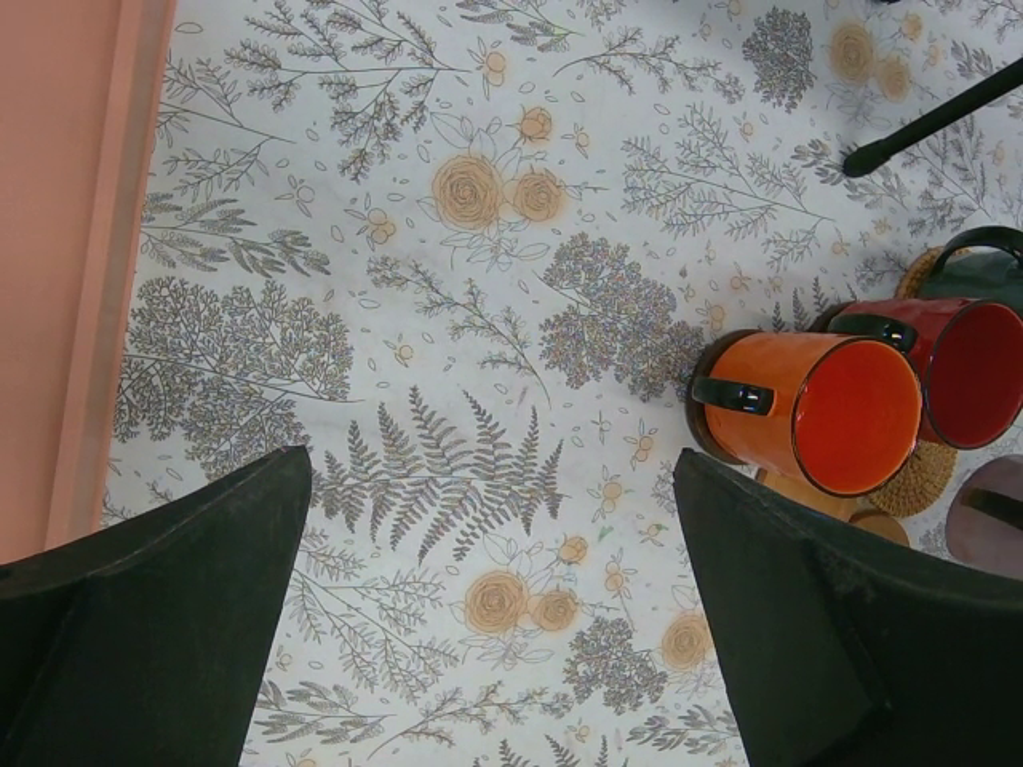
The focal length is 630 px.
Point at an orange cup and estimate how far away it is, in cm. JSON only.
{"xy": [819, 408], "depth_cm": 40.1}
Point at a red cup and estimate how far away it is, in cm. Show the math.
Pixel: (961, 344)
Edges: (925, 301), (925, 438)
Apparent size = 438 - 301 = 137 px
Physical size ≈ 8.0 cm
Depth = focal length × physical size / apparent size = 630 × 8.0 / 137 = 36.8 cm
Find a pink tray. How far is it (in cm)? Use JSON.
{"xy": [80, 63], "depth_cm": 26.2}
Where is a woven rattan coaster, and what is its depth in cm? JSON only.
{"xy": [918, 486], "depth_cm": 47.4}
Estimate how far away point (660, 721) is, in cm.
42.8
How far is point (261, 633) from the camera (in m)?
0.121
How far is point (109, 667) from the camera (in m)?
0.073
